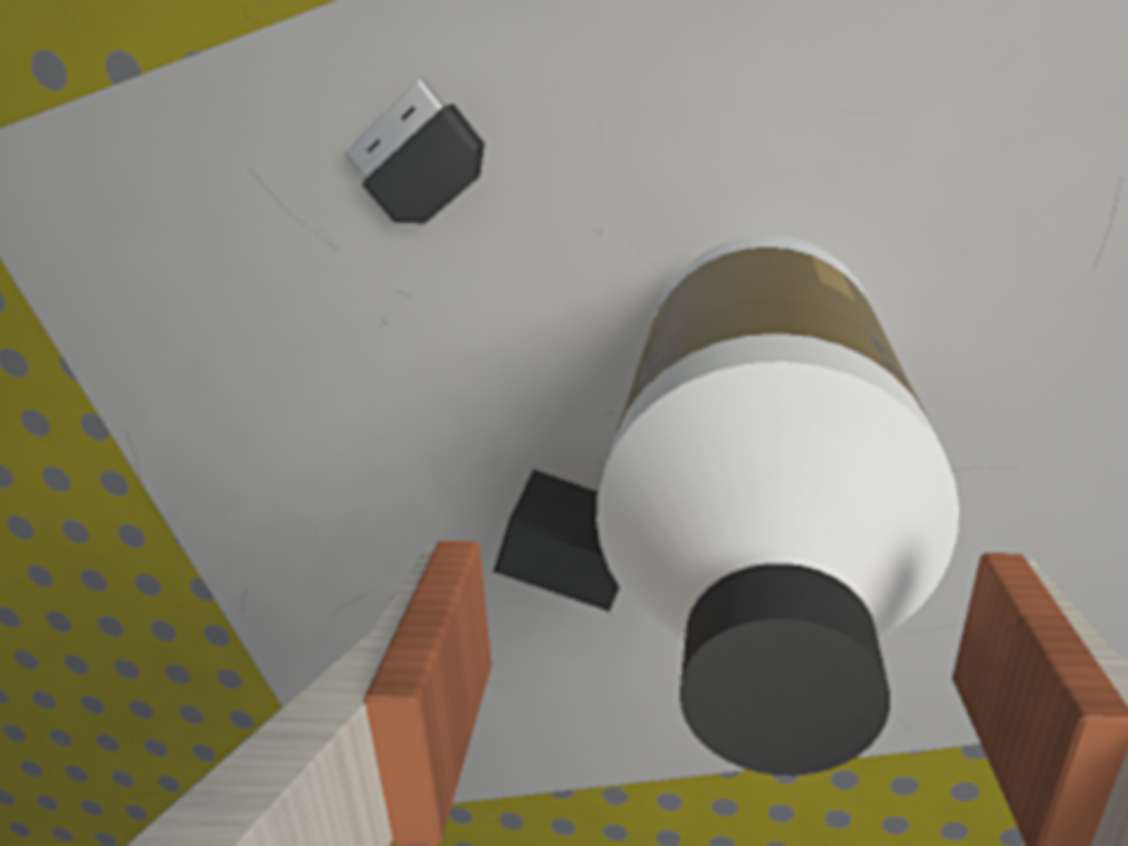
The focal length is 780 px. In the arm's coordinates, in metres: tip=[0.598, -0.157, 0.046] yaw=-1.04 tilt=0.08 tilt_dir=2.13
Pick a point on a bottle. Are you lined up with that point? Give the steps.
Bottle: pixel (776, 504)
Going straight down, the gripper lands at: (728, 470)
Offset right in the image ≈ 0.007 m
Offset up in the image ≈ 0.014 m, after correcting for the viewing angle (in raw pixels, the point is below the landing spot)
Image right, in the arm's axes = (cos(yaw), sin(yaw)) = (cos(-1.04), sin(-1.04)) = (0.506, -0.862)
Image up, in the arm's axes = (-sin(yaw), cos(yaw)) = (0.862, 0.506)
Move = offset right · image right + offset up · image up = 0.007 · (0.506, -0.862) + 0.014 · (0.862, 0.506) = (0.016, 0.001) m
Goal = tip + move = (0.598, -0.157) + (0.016, 0.001) = (0.614, -0.156) m
Length of the move = √(0.016² + 0.001²) = 0.016 m
Lined up (within 0.02 m)? 0.016 < 0.02, so yes
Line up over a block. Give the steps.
Block: pixel (558, 541)
Going straight down, the gripper lands at: (728, 470)
Offset right in the image ≈ -0.051 m
Offset up in the image ≈ -0.059 m
Image right, in the arm's axes = (cos(yaw), sin(yaw)) = (cos(-1.04), sin(-1.04)) = (0.506, -0.862)
Image up, in the arm's axes = (-sin(yaw), cos(yaw)) = (0.862, 0.506)
Move = offset right · image right + offset up · image up = -0.051 · (0.506, -0.862) + (-0.059) · (0.862, 0.506) = (-0.077, 0.014) m
Goal = tip + move = (0.598, -0.157) + (-0.077, 0.014) = (0.521, -0.143) m
Length of the move = √((-0.077)² + 0.014²) = 0.078 m
Lined up before moving (within 0.02 m)? 0.078 ≥ 0.02, so no
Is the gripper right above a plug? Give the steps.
Plug: pixel (417, 156)
Going straight down, the gripper lands at: (728, 470)
Offset right in the image ≈ -0.093 m
Offset up in the image ≈ 0.051 m
Image right, in the arm's axes = (cos(yaw), sin(yaw)) = (cos(-1.04), sin(-1.04)) = (0.506, -0.862)
Image up, in the arm's axes = (-sin(yaw), cos(yaw)) = (0.862, 0.506)
Move = offset right · image right + offset up · image up = -0.093 · (0.506, -0.862) + 0.051 · (0.862, 0.506) = (-0.003, 0.106) m
Goal = tip + move = (0.598, -0.157) + (-0.003, 0.106) = (0.595, -0.051) m
Length of the move = √((-0.003)² + 0.106²) = 0.106 m
Lined up (within 0.02 m)? 0.106 ≥ 0.02, so no
